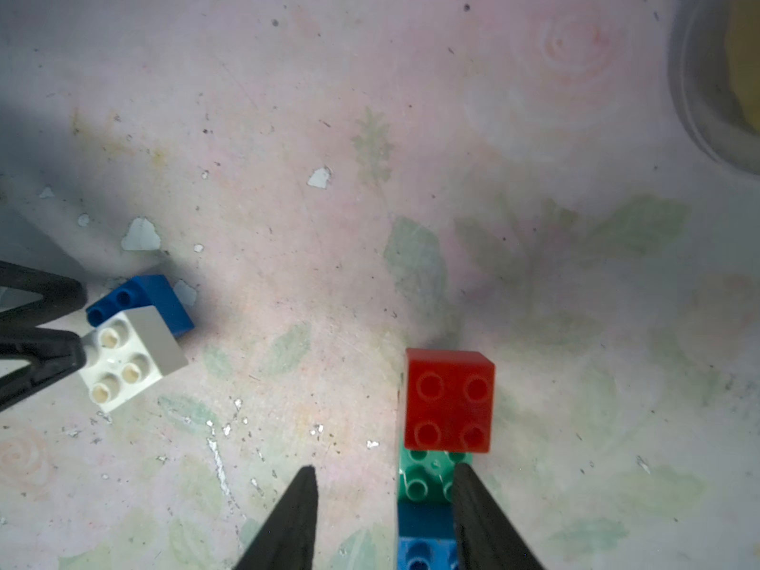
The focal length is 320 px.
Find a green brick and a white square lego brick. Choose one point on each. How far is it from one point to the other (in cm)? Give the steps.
Green brick: at (425, 468), depth: about 13.8 cm
White square lego brick: at (133, 353), depth: about 14.1 cm
Gap in the image plane: about 13.6 cm
Depth gap = 14.1 - 13.8 = 0.3 cm
Straight-line distance = sqrt(gap in the image plane^2 + depth gap^2) = sqrt(13.6^2 + 0.3^2) = 13.6 cm
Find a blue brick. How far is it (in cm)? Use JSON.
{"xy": [146, 289], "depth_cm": 15.8}
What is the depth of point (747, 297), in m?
0.169
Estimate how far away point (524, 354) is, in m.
0.174
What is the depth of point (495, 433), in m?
0.178
